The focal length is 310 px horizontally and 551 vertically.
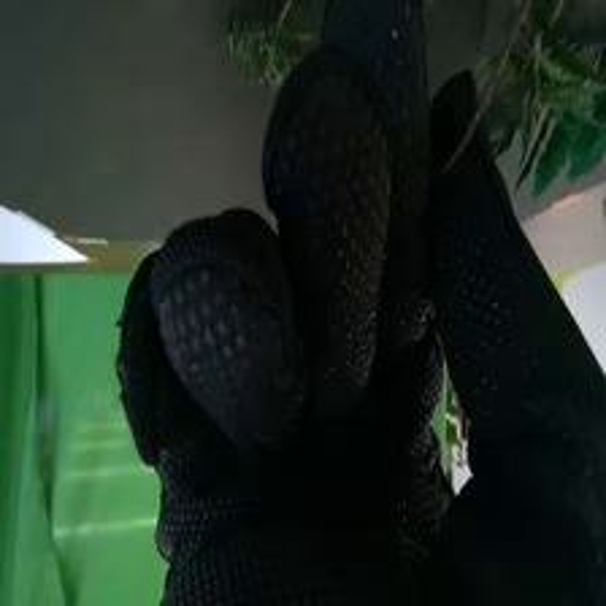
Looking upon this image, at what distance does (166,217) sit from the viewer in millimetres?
246

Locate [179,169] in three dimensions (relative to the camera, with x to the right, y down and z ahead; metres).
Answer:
(-0.079, -0.047, 0.191)

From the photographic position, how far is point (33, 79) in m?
0.13

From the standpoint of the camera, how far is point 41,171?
181mm

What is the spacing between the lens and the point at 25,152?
16.5cm

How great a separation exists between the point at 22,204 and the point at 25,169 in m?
0.05

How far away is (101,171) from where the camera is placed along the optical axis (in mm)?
186

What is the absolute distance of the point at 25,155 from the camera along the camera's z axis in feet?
0.55

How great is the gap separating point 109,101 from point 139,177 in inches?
2.23

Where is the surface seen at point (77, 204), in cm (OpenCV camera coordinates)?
(-16.4, -3.9, 21.7)

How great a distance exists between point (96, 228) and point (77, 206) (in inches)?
1.42

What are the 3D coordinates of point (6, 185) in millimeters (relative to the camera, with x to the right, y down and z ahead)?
(-188, -41, 191)

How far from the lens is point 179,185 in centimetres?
20.6

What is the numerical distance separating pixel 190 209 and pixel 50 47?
0.397 feet

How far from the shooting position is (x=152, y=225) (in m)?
0.26

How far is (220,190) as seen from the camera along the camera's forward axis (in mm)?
216
